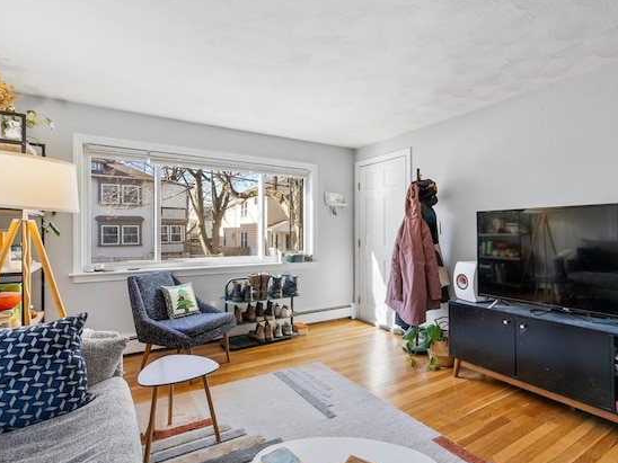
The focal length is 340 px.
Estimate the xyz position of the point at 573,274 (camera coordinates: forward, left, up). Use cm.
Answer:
(229, -173, -28)

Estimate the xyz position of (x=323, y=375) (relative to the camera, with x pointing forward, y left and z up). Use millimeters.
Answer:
(2695, -108, -1160)

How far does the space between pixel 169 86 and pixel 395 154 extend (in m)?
2.50

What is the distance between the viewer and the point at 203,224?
11.9 feet

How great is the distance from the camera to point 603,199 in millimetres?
2401

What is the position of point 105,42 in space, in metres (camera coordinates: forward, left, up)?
(1.97, 1.23, 1.14)

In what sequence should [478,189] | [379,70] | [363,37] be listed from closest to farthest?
[363,37] < [379,70] < [478,189]

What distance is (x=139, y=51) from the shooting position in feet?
6.84

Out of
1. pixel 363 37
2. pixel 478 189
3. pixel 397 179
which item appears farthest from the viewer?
pixel 397 179

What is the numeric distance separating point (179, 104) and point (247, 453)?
2.72m

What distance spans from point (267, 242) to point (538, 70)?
2932 mm

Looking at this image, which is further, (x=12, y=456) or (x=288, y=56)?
(x=288, y=56)

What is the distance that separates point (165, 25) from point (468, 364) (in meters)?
3.13

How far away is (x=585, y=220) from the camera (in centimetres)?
223

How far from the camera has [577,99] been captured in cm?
253

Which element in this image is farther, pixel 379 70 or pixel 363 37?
pixel 379 70

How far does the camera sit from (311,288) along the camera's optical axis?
4251 millimetres

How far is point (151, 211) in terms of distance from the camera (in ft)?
10.9

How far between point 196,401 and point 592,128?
11.0 ft

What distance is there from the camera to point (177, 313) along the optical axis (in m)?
2.91

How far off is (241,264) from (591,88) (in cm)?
333

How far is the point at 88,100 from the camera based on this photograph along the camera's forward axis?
283cm

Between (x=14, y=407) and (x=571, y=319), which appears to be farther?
(x=571, y=319)
